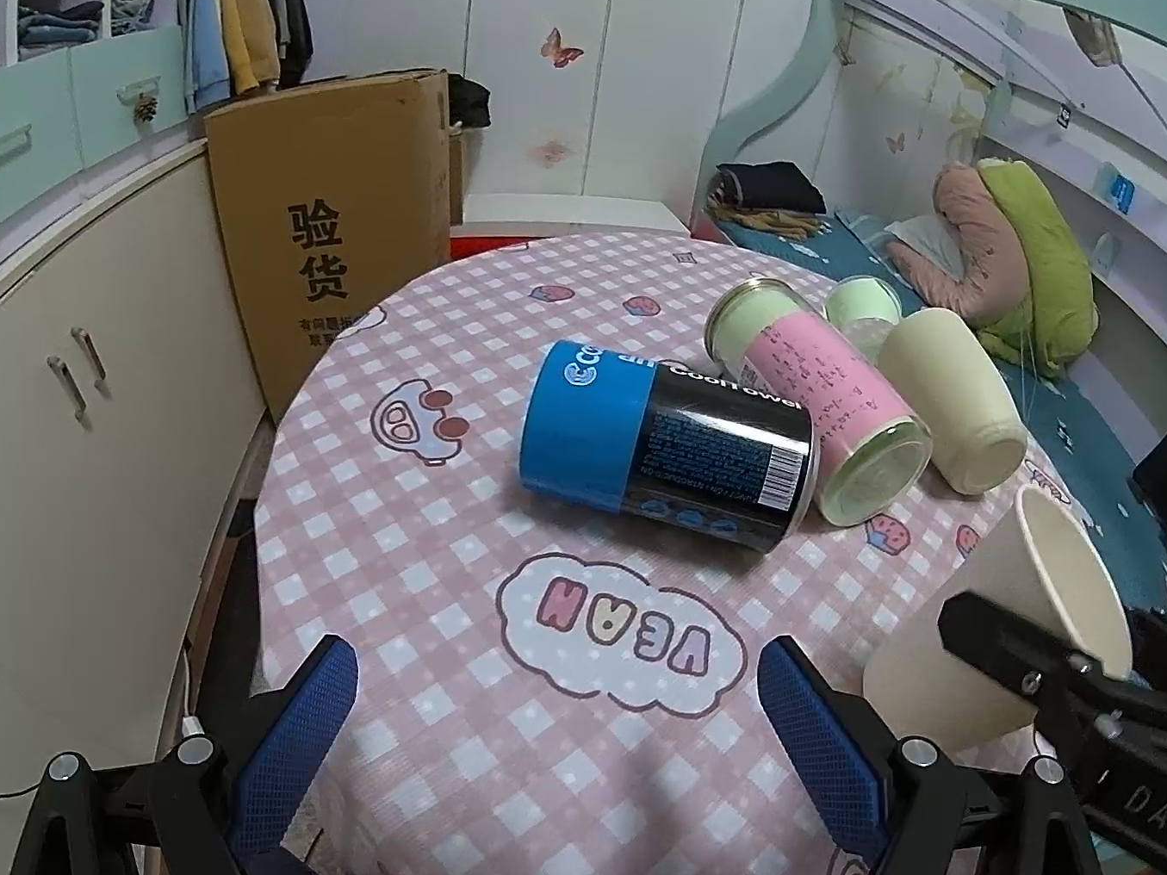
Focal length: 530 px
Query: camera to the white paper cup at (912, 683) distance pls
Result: Roughly 12.9 cm.
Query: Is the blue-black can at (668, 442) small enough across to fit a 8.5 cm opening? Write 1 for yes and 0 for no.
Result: 1
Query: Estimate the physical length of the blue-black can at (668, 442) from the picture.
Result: Looks like 11.0 cm.
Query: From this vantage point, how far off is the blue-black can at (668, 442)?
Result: About 18.6 cm.
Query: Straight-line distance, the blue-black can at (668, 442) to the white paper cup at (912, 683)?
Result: I get 11.9 cm.
